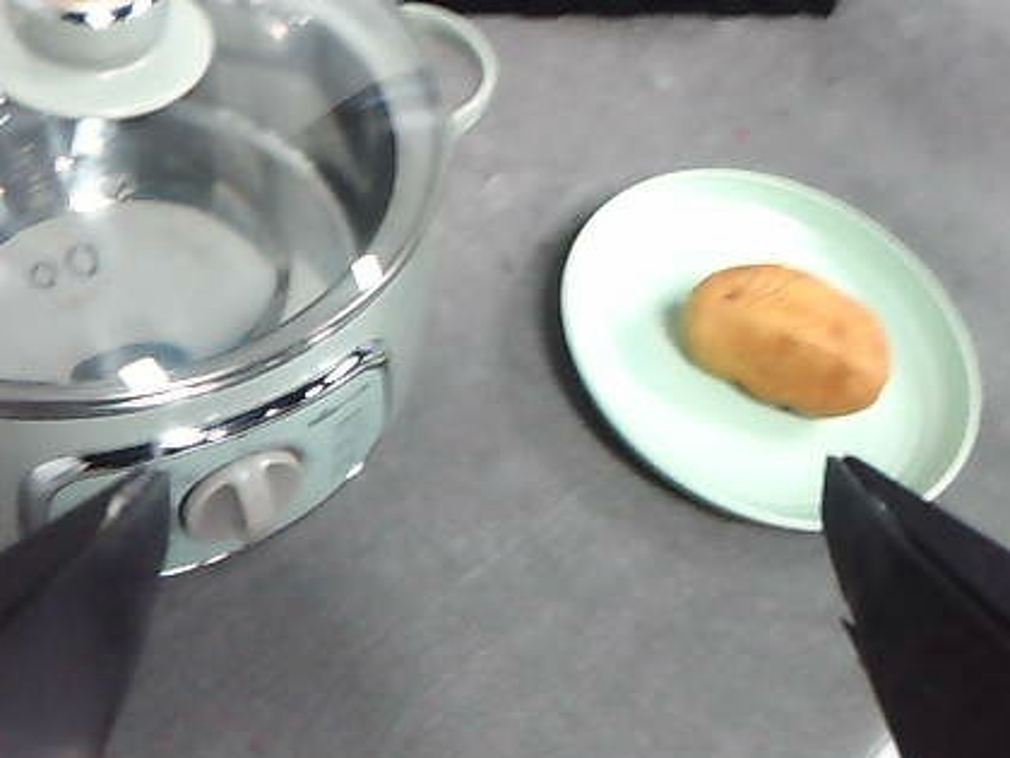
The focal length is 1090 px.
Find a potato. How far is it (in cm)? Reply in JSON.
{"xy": [765, 326], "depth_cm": 48.9}
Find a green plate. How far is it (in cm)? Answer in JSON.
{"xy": [739, 453], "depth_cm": 49.7}
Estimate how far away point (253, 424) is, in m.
0.323
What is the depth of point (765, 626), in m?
0.446
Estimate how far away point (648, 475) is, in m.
0.482
